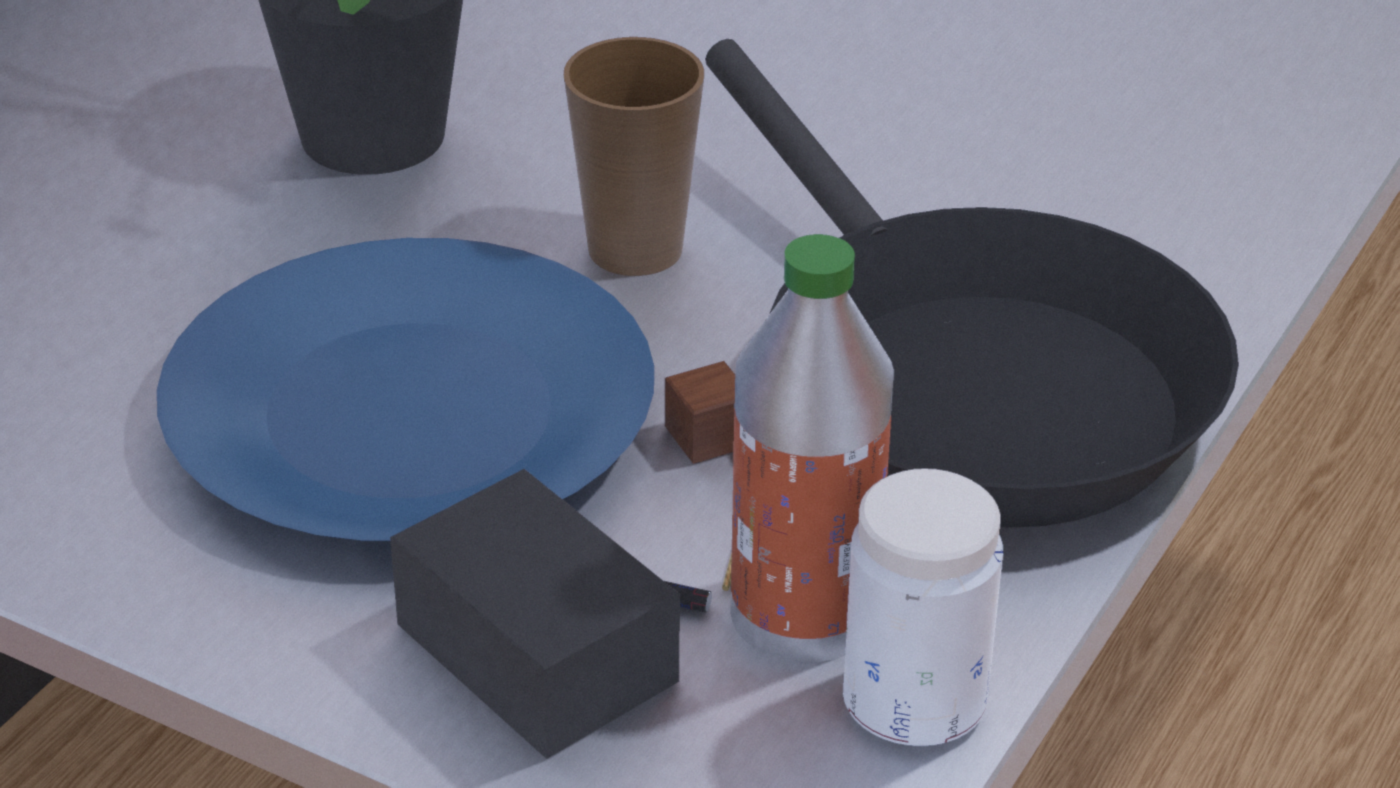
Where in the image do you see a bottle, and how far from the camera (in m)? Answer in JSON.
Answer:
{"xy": [805, 456], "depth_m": 1.169}

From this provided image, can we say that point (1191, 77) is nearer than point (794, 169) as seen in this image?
No

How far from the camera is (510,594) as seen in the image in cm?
119.7

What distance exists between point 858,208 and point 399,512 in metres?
0.318

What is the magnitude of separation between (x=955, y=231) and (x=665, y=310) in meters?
0.164

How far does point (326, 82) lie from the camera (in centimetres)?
151.9

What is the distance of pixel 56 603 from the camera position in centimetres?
127.3

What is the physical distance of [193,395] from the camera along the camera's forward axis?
137.2 cm

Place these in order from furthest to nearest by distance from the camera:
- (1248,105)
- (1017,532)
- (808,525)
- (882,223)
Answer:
1. (1248,105)
2. (882,223)
3. (1017,532)
4. (808,525)

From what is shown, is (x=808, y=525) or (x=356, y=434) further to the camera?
(x=356, y=434)

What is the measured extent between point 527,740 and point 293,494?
0.202 metres

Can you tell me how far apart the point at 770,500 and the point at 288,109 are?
559mm

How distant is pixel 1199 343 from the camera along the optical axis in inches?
54.92

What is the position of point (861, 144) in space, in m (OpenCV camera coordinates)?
(0.096, -0.149, 1.597)

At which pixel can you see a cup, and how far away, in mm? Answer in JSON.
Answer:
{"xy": [634, 148], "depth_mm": 1426}

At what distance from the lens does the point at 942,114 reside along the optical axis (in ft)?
5.329

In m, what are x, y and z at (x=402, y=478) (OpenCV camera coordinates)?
(-0.149, 0.042, 1.342)

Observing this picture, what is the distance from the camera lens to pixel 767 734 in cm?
120.8

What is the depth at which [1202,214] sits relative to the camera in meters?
1.541
